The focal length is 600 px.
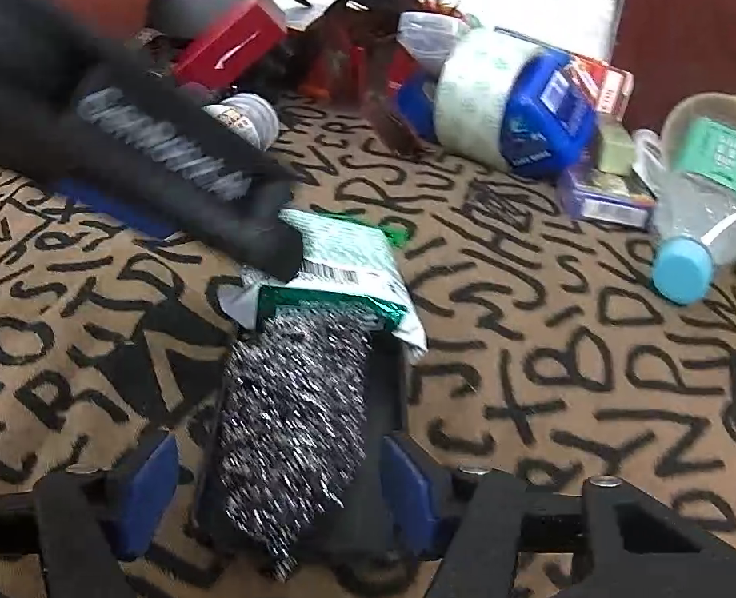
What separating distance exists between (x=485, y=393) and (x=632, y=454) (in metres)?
0.063

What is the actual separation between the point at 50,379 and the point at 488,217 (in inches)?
9.27

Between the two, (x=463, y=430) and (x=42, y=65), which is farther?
(x=463, y=430)

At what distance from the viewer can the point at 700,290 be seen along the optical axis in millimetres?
262

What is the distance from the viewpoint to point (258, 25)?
36.0 cm

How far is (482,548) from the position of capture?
0.240ft

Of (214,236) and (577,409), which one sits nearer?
(214,236)

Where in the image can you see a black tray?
(390, 414)

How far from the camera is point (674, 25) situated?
37.8cm

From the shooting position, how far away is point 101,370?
203 mm

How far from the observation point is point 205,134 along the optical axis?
9.9 centimetres

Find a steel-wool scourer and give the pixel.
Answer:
[298,422]

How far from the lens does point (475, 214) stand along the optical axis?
0.324 meters

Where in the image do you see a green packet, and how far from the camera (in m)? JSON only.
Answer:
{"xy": [338, 278], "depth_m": 0.199}

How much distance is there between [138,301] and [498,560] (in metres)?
0.200

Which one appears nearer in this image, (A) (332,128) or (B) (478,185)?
(B) (478,185)

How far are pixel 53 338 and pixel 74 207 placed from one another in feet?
0.360

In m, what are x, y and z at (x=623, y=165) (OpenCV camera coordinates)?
(0.165, -0.084, 0.351)

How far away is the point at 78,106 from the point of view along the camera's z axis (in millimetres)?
82

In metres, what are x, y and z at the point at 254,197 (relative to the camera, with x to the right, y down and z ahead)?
(-0.021, -0.020, 0.112)
